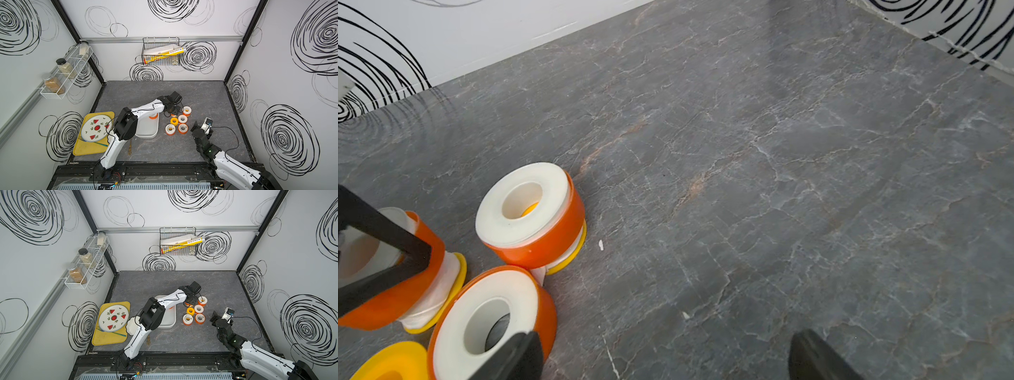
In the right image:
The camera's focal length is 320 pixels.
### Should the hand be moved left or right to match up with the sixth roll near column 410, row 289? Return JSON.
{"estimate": "left"}

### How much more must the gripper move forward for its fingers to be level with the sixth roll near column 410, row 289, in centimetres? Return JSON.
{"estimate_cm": 9.1}

